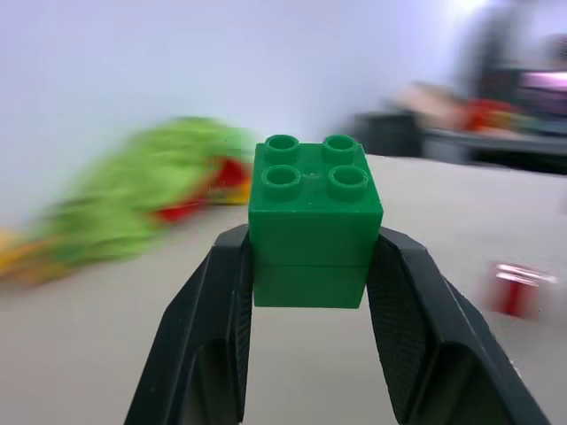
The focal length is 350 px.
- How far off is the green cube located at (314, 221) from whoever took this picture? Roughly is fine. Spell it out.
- eight centimetres
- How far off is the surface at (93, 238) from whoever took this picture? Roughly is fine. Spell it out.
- forty-five centimetres
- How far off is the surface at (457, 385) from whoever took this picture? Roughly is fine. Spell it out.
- seven centimetres
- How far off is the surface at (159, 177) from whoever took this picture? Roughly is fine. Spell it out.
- forty-nine centimetres
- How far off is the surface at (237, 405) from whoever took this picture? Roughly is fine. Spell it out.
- seven centimetres
